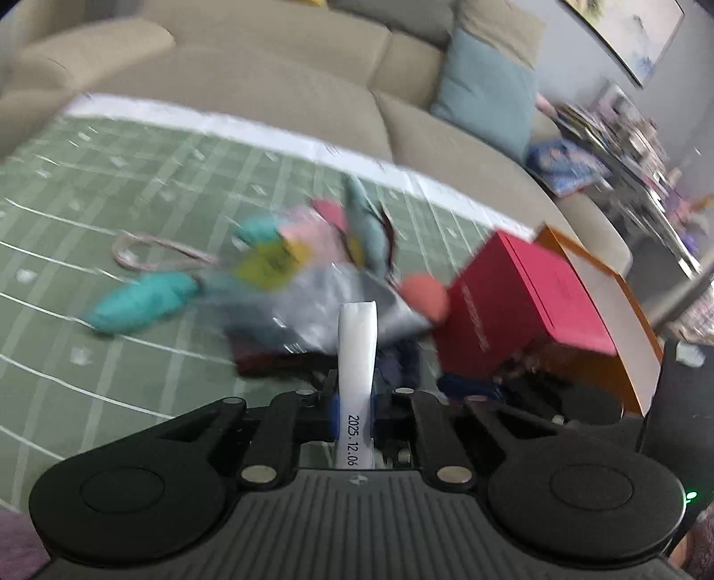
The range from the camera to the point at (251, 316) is 21 centimetres.
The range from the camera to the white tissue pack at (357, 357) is 12 centimetres.
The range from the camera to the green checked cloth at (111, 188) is 27 centimetres.
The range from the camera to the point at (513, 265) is 23 centimetres.
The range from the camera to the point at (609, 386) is 23 centimetres.
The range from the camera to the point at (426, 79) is 101 centimetres.
